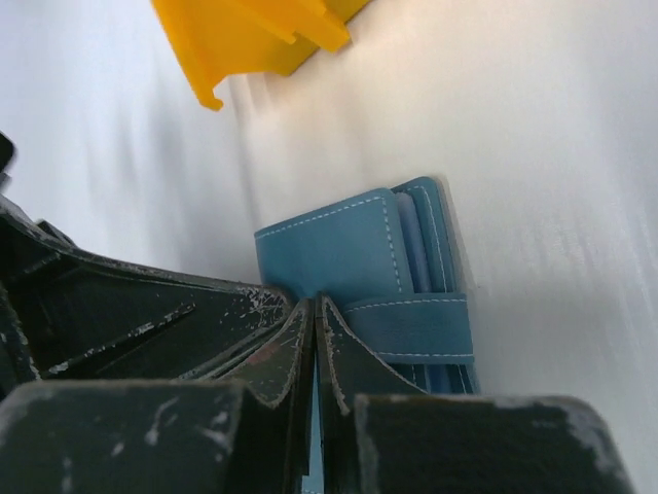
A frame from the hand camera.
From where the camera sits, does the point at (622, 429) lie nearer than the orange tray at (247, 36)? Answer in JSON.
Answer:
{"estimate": true}
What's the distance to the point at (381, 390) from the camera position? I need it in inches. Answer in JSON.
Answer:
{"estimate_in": 2.9}
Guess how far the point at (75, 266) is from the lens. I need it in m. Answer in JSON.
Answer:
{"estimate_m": 0.133}
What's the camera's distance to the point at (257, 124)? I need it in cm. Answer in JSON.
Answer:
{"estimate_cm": 17.9}
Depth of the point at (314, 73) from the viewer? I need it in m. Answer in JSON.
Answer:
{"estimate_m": 0.161}
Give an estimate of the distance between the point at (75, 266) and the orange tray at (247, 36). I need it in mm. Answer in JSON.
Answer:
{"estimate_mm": 101}
